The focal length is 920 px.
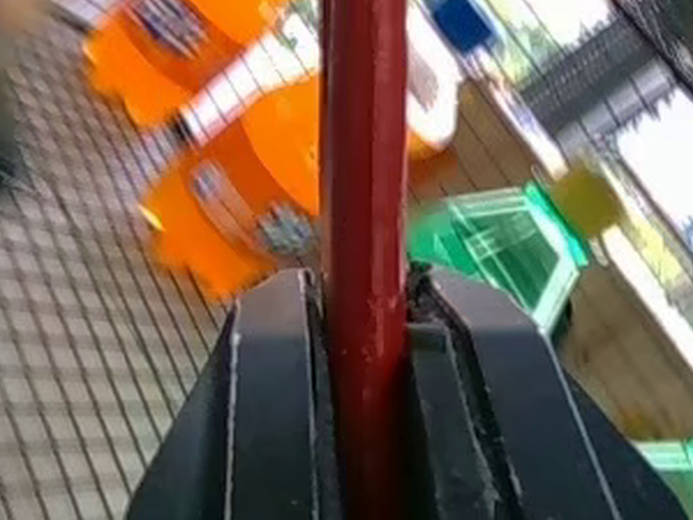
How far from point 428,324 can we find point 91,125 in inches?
14.27

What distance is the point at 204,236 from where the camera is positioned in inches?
14.27

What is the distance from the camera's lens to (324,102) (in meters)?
0.08

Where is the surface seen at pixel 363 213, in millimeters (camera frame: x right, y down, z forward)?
(1, -4, 75)

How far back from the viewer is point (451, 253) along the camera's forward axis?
0.32m

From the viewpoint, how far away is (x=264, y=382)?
0.07 m

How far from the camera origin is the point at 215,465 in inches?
2.59

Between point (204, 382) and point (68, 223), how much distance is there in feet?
0.96

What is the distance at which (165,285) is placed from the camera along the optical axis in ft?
1.25

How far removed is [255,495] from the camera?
0.06 m

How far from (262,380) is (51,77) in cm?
37.6

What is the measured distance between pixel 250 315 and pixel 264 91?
0.29m

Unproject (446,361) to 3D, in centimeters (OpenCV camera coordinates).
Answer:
(0.8, 0.8, 7.6)

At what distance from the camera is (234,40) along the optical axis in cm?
41.0

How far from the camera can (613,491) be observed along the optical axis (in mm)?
66

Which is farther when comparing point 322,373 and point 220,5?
point 220,5

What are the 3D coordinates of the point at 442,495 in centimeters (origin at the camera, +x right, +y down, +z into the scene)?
(0.6, 1.6, 6.4)

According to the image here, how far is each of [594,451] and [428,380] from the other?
13mm
